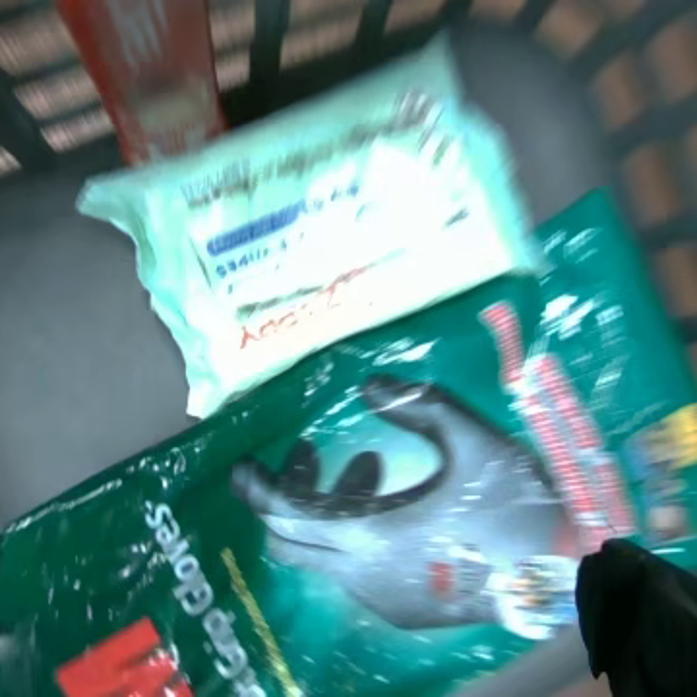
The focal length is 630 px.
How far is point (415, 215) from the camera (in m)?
0.181
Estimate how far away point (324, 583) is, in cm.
19.3
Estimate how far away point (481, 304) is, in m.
0.194
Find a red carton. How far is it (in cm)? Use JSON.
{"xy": [142, 37], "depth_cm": 11.9}
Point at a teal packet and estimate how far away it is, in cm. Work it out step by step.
Location: (339, 215)
Endpoints: (152, 296), (502, 140)
Size in pixels = √((502 - 152)² + (296 - 140)²) = 383 px
Real size ≈ 11.3 cm
Distance from the camera = focal length · real size / size in pixels = 630 · 11.3 / 383 = 18.6 cm
